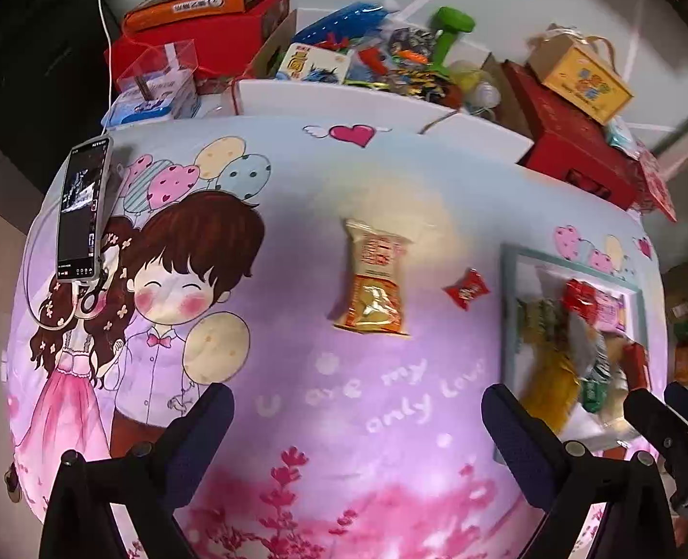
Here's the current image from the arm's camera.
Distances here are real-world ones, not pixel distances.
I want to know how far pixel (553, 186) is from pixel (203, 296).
Between pixel (553, 186) and pixel (203, 296), the distance is 49.3 centimetres.
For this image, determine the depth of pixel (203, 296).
From where the picture was taken, pixel (203, 296) is about 24.5 centimetres away.
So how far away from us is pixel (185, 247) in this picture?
Pixel (185, 247) lies at roughly 25.7 centimetres from the camera.
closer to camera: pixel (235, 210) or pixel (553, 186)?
Comparing pixel (235, 210) with pixel (553, 186), the nearer to the camera is pixel (235, 210).
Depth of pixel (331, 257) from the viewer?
From where the picture was taken, pixel (331, 257) is about 27.3 centimetres away.
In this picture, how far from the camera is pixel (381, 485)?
The camera sees pixel (381, 485) at a depth of 21.2 centimetres.
